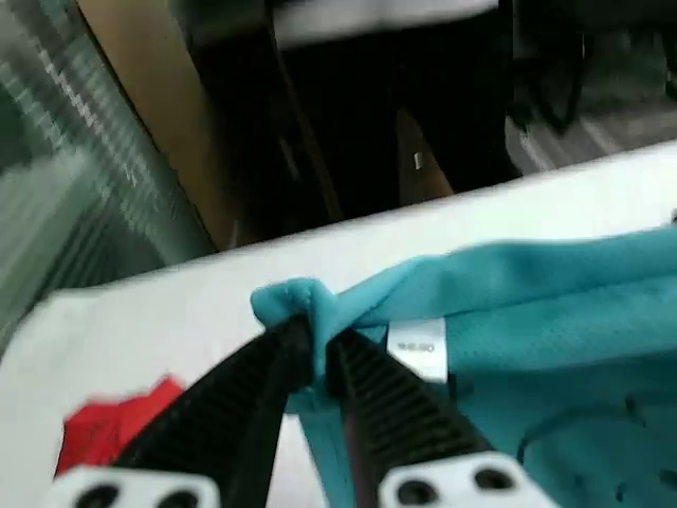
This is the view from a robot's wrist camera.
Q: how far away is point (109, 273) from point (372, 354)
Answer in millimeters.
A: Straight line: 1030 millimeters.
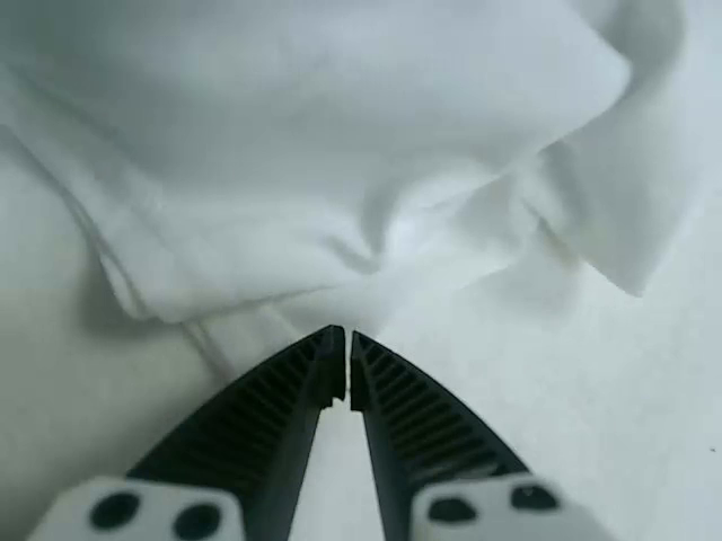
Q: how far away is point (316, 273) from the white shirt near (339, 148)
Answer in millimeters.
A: Straight line: 34 millimeters.
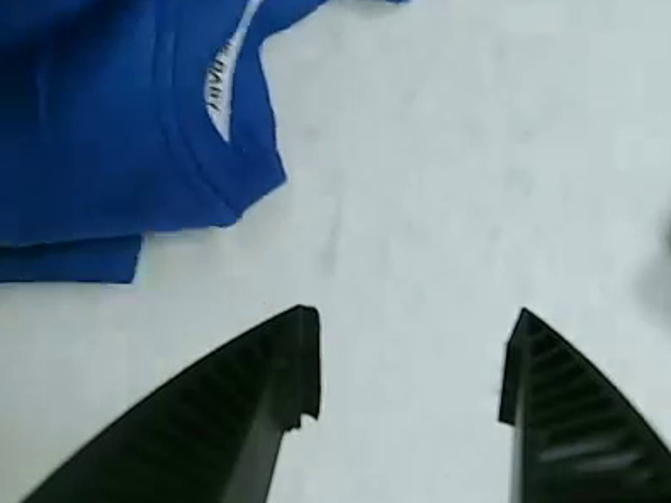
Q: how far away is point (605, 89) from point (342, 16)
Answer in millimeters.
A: Straight line: 90 millimeters.
